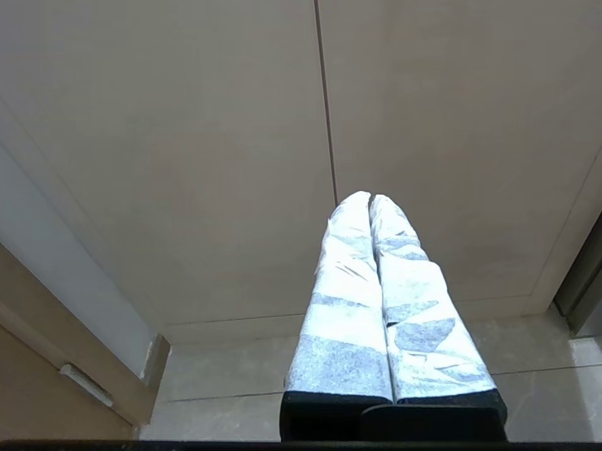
camera depth of the spot at (11, 202) = 0.595 m
the spot at (532, 77) range from camera = 0.544 m
spatial distance the spot at (158, 373) to the spot at (243, 408) = 0.217 m
measured distance the spot at (125, 243) to the spot at (157, 29) = 0.397 m
the spot at (125, 243) distance from lens = 0.754 m
